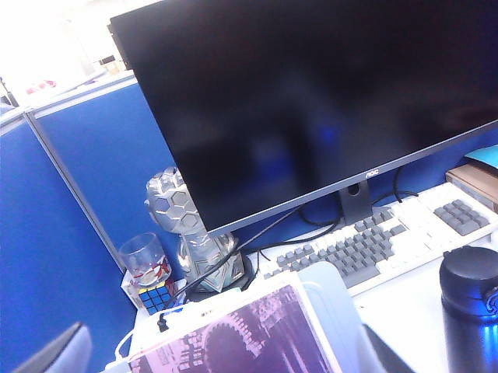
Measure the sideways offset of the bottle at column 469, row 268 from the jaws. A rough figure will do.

right 21 cm

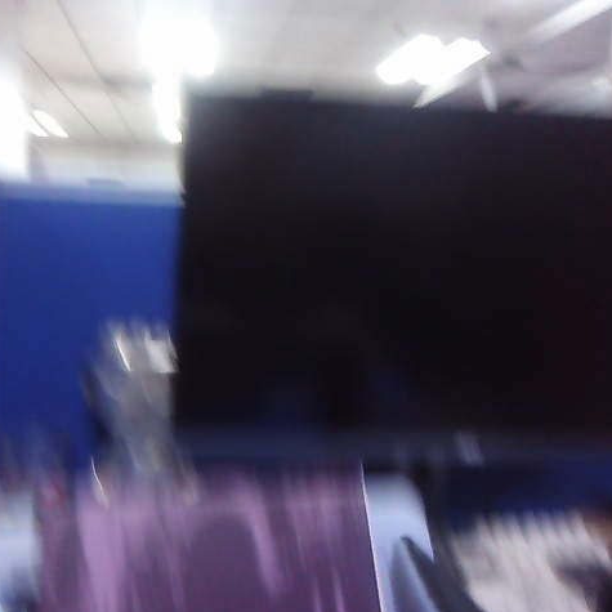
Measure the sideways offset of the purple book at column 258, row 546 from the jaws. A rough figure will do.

right 2 cm

